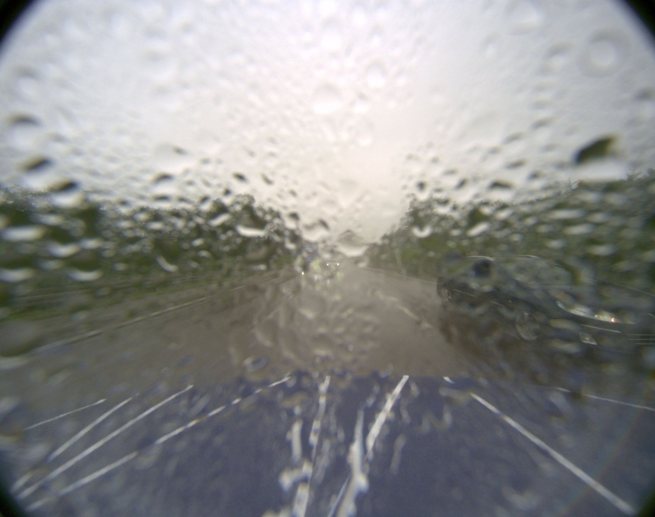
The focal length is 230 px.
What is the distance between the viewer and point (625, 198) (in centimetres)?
2181

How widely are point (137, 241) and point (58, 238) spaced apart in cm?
1289

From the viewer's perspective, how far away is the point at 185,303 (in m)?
9.66

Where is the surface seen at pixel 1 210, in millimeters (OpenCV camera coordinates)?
(-61893, -9514, 43548)

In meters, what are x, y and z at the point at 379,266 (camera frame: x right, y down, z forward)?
(7.14, 0.78, 32.52)

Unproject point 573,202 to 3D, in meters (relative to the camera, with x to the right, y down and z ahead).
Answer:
(29.00, -6.98, 27.23)

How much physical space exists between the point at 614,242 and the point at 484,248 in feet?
27.5

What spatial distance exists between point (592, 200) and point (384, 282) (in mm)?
34466

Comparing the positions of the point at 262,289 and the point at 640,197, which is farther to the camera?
the point at 640,197

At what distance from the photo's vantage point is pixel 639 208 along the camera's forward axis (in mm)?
21171

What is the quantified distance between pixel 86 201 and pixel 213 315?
229 feet

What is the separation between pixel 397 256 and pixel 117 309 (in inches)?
885

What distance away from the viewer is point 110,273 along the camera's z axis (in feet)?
47.1

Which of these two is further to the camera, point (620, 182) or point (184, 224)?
point (184, 224)

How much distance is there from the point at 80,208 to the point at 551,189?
87326mm

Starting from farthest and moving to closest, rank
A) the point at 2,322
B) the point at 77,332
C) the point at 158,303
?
the point at 158,303
the point at 2,322
the point at 77,332

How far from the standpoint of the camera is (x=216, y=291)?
521 inches

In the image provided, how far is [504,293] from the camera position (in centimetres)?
519

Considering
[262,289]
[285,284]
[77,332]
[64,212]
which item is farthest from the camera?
[64,212]

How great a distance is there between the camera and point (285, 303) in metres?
8.66

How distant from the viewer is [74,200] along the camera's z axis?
181ft

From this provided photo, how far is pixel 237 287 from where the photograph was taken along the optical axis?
14934mm
